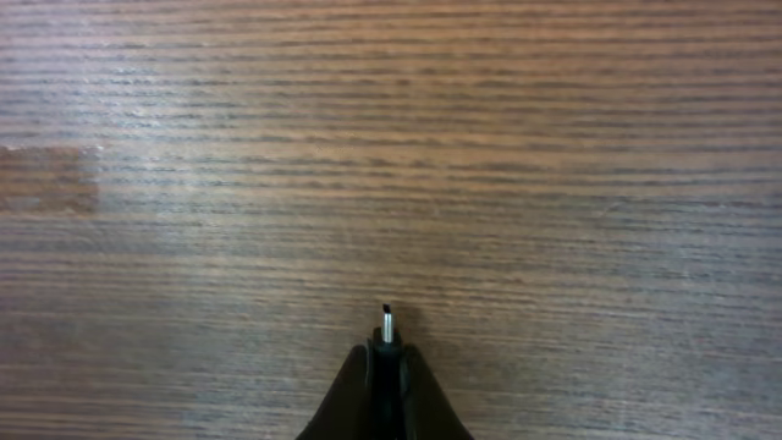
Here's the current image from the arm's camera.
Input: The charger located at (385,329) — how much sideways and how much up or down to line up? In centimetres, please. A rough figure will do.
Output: left: 0 and up: 1
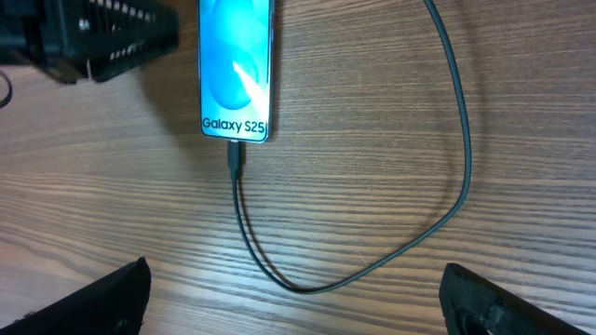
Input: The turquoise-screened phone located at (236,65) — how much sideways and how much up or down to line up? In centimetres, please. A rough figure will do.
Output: left: 5 and up: 4
